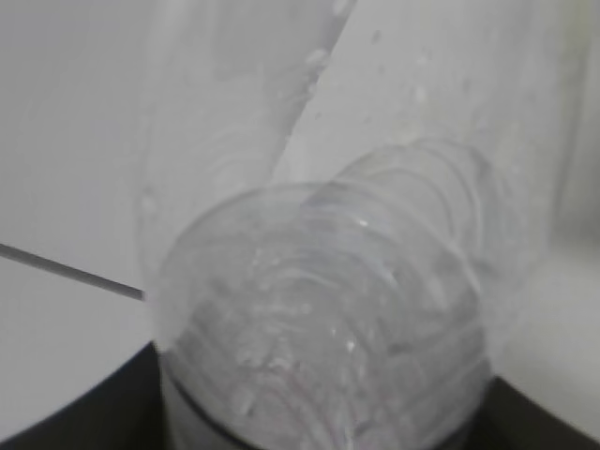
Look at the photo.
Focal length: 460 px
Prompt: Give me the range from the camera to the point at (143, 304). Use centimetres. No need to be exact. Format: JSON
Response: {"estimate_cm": 37}

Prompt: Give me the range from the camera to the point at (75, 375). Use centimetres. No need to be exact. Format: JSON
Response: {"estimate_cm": 35}

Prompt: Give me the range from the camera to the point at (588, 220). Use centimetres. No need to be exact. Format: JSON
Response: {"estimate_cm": 20}

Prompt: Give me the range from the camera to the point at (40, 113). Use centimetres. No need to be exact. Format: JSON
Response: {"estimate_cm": 31}

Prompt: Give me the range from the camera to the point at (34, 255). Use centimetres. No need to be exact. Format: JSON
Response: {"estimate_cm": 32}

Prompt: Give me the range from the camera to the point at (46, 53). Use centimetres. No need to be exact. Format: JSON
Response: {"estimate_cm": 31}

